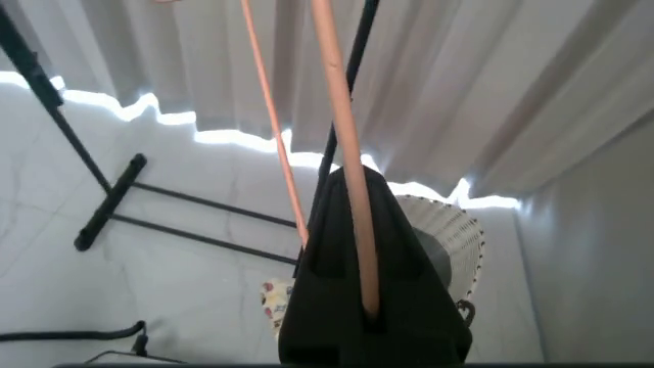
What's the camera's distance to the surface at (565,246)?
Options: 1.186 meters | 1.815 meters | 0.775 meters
1.186 meters
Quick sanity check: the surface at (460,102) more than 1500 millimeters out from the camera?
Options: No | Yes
No
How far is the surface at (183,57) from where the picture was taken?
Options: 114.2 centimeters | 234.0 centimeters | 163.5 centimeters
114.2 centimeters
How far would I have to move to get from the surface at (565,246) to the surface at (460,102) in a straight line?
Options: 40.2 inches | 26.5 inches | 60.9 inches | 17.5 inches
26.5 inches
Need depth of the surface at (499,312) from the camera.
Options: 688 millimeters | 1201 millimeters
1201 millimeters
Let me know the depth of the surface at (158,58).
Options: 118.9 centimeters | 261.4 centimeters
118.9 centimeters
